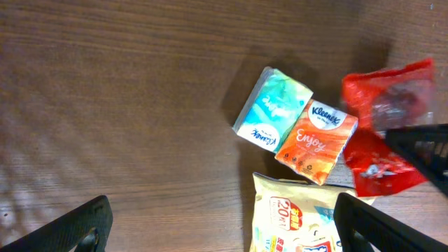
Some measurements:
1. Please say distance from gripper finger tip until the red snack bag located at (388, 94). Use centimetres. Reply in plain English.
It's 21.5 cm.
2. What planar move lines the claw up with the yellow packet, no forward motion, in centimetres? Reply in plain English.
7.1 cm to the right and 12.0 cm down to line up with the yellow packet.
3. How far would my fingertips travel in a straight line to get to the orange Kleenex pack, in centimetres? Reply in plain English.
16.0 cm, roughly.
4. How far forward is the yellow packet, measured from the fingertips along where the gripper points, in centimetres? Reply in plain English.
Roughly 9.7 cm ahead of the tips.
